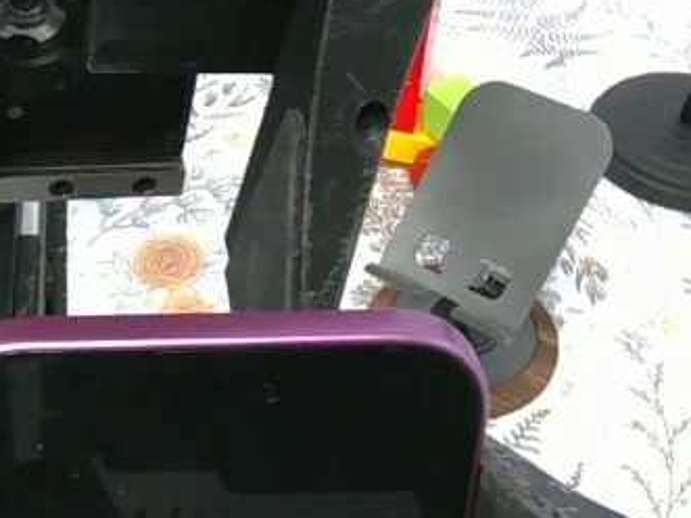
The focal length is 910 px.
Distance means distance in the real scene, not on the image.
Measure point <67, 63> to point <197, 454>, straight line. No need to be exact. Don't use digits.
eleven centimetres

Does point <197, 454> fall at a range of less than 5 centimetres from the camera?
no

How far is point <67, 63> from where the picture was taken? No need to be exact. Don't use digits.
nineteen centimetres

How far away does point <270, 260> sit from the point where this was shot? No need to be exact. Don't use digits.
nineteen centimetres

